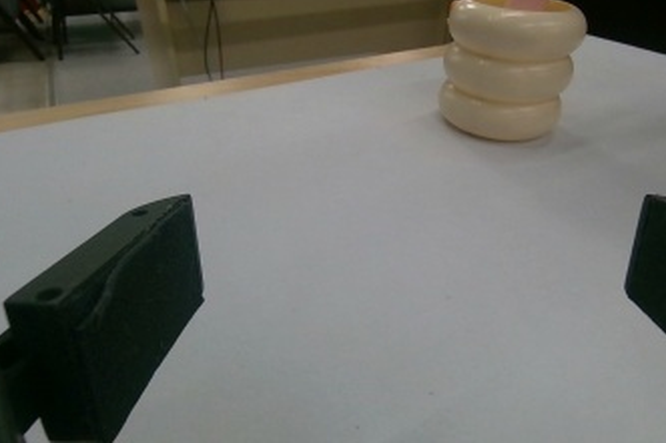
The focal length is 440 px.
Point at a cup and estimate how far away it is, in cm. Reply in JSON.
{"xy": [506, 57], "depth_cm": 31.7}
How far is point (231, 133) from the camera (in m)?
0.36
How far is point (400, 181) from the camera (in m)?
0.31
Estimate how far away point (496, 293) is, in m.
0.22
